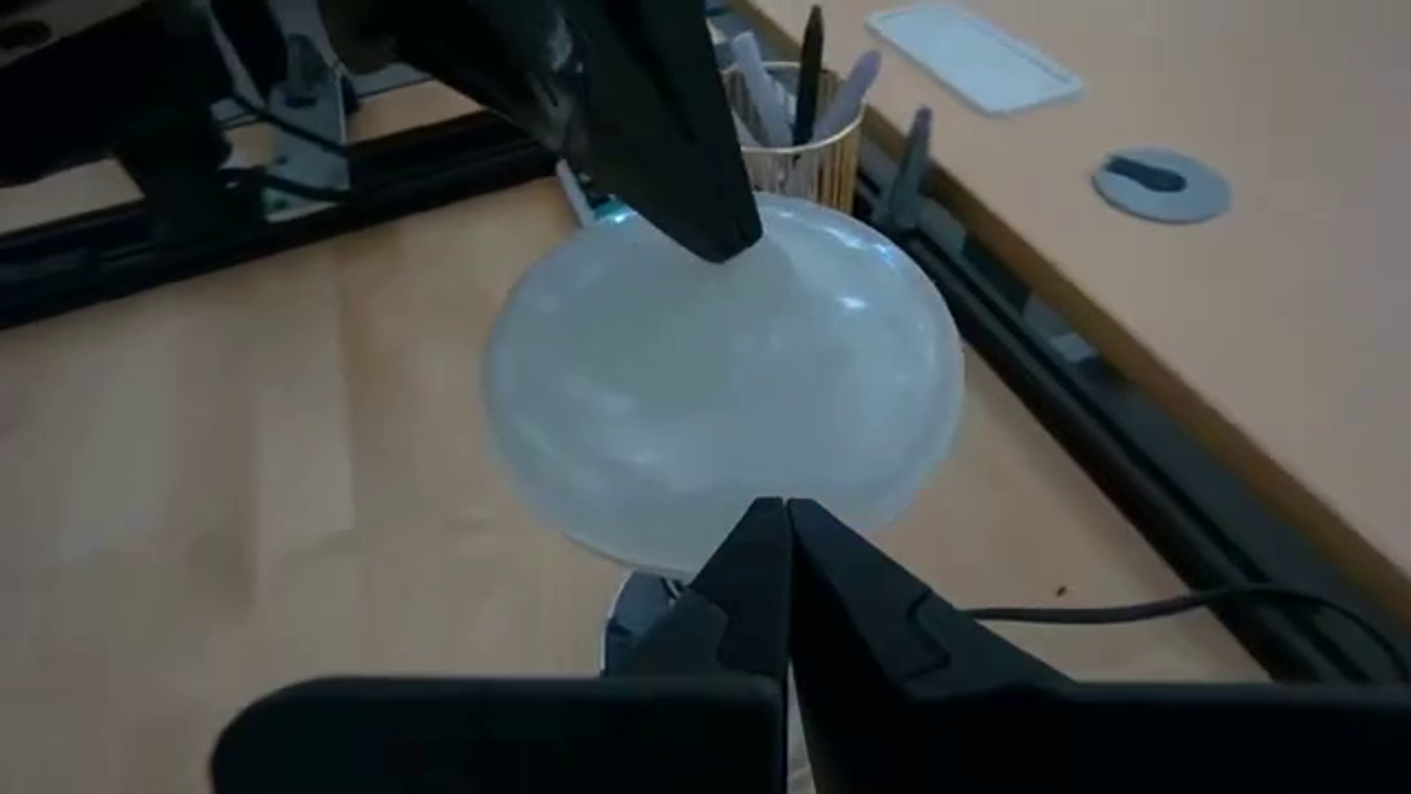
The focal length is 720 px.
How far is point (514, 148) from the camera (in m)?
0.472
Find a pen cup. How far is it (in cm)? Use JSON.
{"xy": [805, 173], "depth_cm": 31.8}
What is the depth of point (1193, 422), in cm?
32.6
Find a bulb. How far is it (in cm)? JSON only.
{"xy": [702, 384], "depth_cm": 14.1}
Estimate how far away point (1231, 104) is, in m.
0.476
